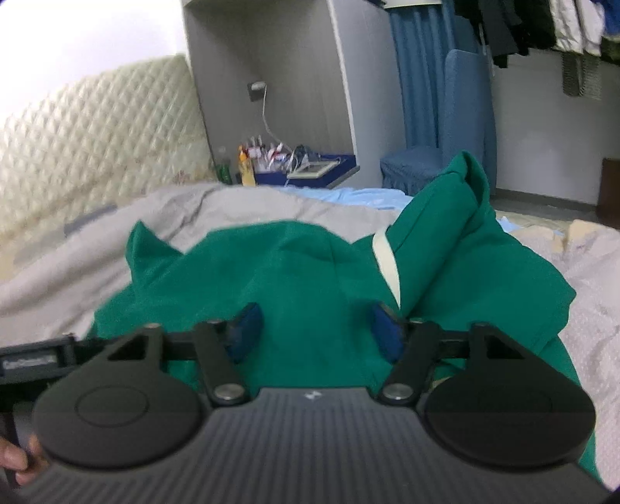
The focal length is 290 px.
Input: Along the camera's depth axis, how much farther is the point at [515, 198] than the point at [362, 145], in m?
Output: The point at [515, 198] is 0.37 m farther back.
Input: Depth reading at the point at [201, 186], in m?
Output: It's about 0.64 m away.
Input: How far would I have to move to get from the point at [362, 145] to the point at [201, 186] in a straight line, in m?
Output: Estimated: 0.77 m.
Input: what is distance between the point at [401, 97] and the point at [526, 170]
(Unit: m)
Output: Straight line: 0.93 m.
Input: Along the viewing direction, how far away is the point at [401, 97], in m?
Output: Around 1.53 m.
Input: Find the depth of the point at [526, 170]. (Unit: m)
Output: Approximately 1.43 m.
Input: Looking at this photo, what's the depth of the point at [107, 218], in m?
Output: That's 0.50 m.
